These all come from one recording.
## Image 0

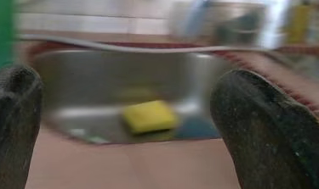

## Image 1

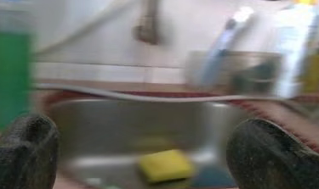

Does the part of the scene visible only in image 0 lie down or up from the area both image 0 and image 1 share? Down.
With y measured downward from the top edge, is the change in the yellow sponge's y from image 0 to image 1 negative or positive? Positive.
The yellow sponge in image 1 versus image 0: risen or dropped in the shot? Dropped.
